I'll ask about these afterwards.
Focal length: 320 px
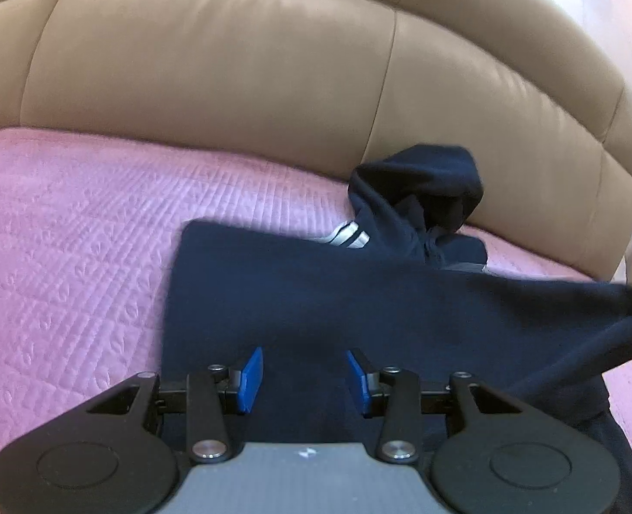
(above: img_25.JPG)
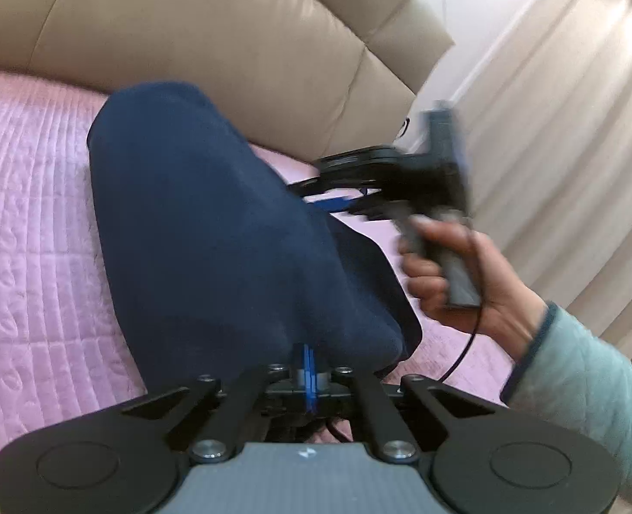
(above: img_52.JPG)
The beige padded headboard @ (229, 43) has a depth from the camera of 43.7 cm.
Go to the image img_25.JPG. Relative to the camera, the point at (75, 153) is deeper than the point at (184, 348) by 19.5 cm.
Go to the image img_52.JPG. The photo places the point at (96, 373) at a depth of 13.9 cm.
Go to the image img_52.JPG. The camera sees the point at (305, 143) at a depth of 70.4 cm.
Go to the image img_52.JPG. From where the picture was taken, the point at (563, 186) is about 94.1 cm away.
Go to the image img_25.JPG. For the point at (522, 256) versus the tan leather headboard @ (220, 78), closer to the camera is the tan leather headboard @ (220, 78).
